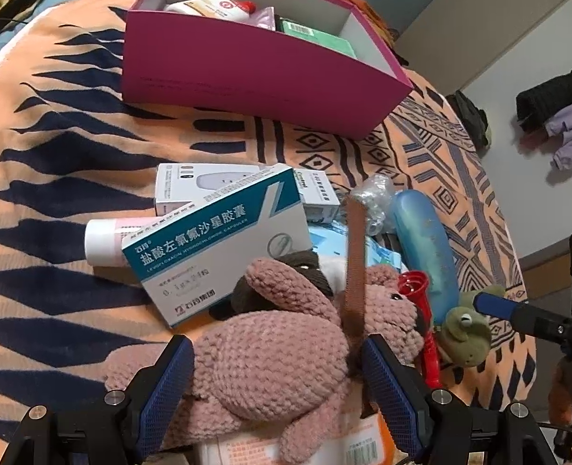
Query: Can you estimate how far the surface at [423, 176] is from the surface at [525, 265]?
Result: roughly 1.368 meters
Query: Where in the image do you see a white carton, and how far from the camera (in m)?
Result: [201, 183], 0.206 meters
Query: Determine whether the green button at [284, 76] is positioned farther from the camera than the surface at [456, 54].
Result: This image doesn't seem to have a green button in it.
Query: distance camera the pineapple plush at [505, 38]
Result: I can't see the pineapple plush here.
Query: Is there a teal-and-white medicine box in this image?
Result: yes
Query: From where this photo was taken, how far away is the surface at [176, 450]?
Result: roughly 0.110 meters
